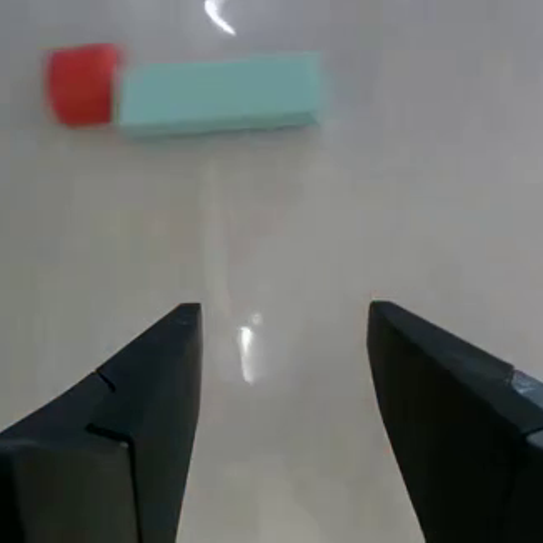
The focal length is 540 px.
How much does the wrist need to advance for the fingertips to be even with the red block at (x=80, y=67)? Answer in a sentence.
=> The along-axis distance from the fingertips to the red block at (x=80, y=67) works out to 15.9 cm.
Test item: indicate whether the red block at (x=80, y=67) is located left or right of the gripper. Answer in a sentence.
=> The red block at (x=80, y=67) is positioned to the gripper's left.
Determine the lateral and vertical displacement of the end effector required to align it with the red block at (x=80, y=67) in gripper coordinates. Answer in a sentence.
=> The in-plane displacement from the gripper axis to the red block at (x=80, y=67) amounts to 8.6 cm to the left and 4.3 cm up.
